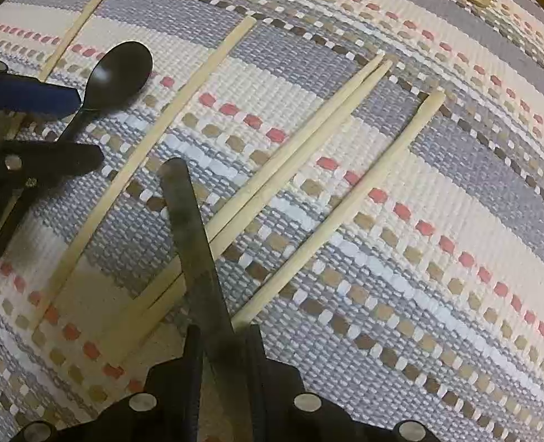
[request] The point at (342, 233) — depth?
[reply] about 14.1cm
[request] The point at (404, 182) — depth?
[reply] about 14.8cm
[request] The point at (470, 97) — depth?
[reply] about 16.7cm
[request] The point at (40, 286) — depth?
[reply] about 12.9cm
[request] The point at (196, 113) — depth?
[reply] about 15.5cm
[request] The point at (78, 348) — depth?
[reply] about 12.2cm
